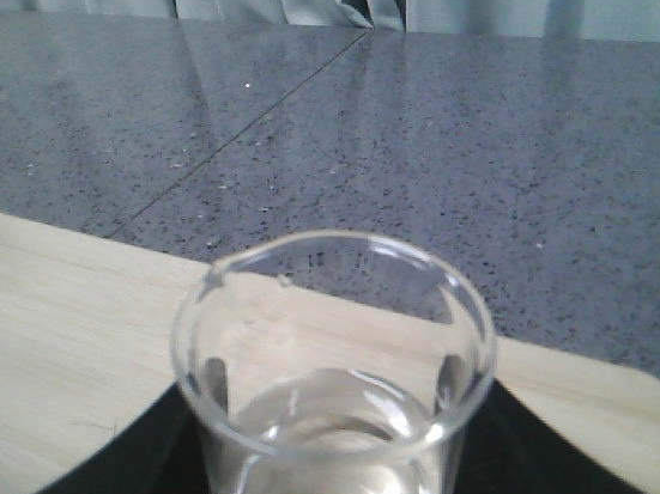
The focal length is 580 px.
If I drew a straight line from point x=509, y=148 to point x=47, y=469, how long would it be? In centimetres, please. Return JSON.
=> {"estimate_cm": 24.0}
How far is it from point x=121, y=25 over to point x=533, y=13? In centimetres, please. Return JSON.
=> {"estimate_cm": 35.9}
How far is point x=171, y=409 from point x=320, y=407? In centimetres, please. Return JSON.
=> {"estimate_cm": 3.9}
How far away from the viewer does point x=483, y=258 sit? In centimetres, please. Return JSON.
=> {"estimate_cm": 22.4}
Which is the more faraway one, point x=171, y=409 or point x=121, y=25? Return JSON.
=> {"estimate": "point x=121, y=25"}
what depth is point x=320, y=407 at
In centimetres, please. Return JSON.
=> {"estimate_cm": 12.3}
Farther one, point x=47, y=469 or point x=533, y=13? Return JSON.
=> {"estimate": "point x=533, y=13"}
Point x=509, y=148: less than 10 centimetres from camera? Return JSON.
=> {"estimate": false}
